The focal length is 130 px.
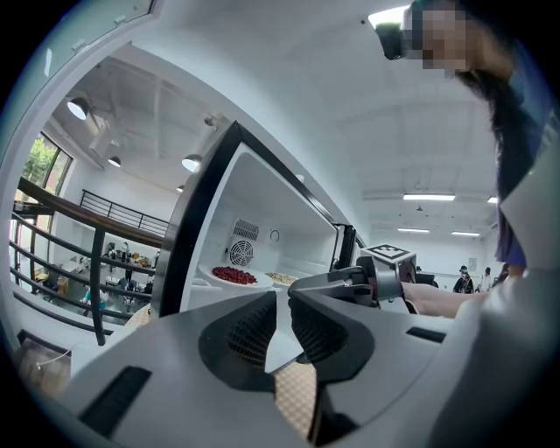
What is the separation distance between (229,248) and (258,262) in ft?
0.41

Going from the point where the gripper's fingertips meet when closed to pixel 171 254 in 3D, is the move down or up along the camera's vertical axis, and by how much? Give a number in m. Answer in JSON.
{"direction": "up", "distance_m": 0.025}

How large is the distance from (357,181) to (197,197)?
14.187 feet

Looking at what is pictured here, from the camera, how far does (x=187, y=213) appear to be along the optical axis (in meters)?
0.12

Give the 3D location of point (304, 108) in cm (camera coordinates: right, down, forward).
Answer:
(36.5, -181.2, 162.9)

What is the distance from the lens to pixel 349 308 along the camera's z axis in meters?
0.07

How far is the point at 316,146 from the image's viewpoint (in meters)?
1.88

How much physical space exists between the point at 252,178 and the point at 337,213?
286.8cm

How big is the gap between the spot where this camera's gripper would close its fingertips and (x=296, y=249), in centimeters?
38.5

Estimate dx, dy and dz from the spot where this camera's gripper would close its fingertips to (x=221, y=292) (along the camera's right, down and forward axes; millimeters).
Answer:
(-105, 58, 83)

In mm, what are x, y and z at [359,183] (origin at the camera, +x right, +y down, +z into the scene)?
(2367, -1278, 3585)

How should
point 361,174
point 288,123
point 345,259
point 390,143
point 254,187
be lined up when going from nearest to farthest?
point 254,187, point 345,259, point 288,123, point 390,143, point 361,174

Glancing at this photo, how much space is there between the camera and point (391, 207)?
4005 mm

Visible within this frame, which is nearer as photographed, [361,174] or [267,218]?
[267,218]

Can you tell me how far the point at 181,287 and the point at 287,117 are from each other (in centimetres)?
192.1

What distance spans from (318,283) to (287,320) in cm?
35.6

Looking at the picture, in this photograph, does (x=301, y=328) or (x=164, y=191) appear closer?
(x=301, y=328)

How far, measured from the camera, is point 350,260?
15.33 inches

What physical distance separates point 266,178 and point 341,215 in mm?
2986

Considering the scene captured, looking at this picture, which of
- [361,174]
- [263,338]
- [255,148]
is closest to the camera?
[263,338]

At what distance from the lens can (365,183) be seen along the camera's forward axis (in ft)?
11.43

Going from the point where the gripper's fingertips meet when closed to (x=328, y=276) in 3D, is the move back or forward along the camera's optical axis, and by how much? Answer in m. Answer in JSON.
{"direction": "forward", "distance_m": 0.062}

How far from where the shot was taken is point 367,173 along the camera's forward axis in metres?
3.13

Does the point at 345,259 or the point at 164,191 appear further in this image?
the point at 164,191

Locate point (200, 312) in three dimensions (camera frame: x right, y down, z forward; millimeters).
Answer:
(-48, 53, 63)

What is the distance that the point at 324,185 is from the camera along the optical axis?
2053 mm

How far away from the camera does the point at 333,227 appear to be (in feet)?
1.31
